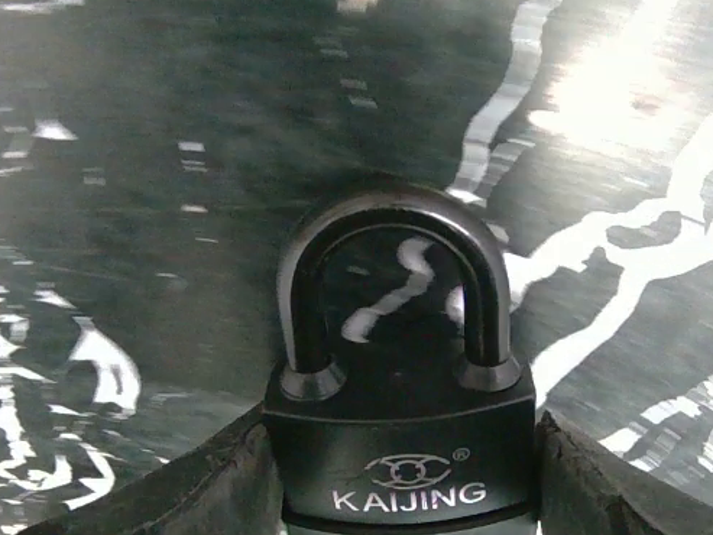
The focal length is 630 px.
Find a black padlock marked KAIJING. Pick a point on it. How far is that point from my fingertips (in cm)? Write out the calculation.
Where the fingertips would meet: at (411, 414), depth ≈ 14.9 cm
Black padlock marked KAIJING: at (399, 427), depth ≈ 11.7 cm
Ahead = object depth − fingertip depth = 11.7 − 14.9 = -3.2 cm
Right of the fingertips ≈ -0.2 cm
Down from the fingertips ≈ -0.2 cm
Total distance = √(ahead² + right² + down²) = √((-3.2)² + (-0.2)² + (-0.2)²) = 3.2 cm
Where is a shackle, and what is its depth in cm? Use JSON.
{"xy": [395, 204], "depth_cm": 10.2}
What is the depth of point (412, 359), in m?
0.13
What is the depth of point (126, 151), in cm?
10.5
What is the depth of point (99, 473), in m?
0.17
